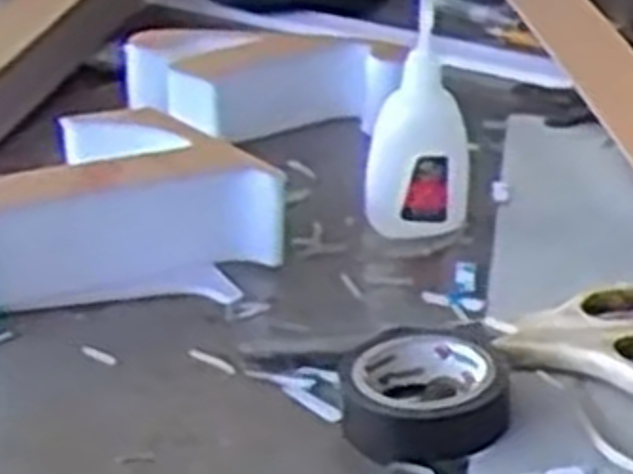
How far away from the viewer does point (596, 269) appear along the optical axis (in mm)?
588

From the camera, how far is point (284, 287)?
22.32 inches

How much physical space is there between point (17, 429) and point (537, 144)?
0.33 m

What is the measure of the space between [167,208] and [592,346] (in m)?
0.17

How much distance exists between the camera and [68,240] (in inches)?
21.35

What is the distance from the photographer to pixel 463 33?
84.0 cm

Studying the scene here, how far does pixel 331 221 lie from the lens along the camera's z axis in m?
0.62

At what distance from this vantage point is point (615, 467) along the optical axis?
45.4cm

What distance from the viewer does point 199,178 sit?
558 mm

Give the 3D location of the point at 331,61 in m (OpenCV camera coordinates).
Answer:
(0.008, -0.085, 0.695)

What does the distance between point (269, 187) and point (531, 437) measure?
0.15 metres

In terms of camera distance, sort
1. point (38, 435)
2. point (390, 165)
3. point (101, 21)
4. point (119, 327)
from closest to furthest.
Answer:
1. point (38, 435)
2. point (119, 327)
3. point (390, 165)
4. point (101, 21)

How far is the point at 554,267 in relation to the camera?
58.9cm

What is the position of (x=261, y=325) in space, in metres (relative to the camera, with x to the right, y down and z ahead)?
(-0.020, 0.033, 0.537)

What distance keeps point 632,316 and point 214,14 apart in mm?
408

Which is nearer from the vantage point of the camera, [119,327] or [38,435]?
[38,435]

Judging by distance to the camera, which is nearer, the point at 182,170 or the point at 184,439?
the point at 184,439

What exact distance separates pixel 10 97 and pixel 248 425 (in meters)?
0.27

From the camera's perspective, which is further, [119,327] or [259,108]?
[259,108]

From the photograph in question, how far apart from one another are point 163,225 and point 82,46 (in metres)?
0.22

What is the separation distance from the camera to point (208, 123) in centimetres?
68.5

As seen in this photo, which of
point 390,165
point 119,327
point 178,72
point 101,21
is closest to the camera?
point 119,327

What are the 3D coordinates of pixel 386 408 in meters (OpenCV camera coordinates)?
(0.022, 0.055, 0.455)
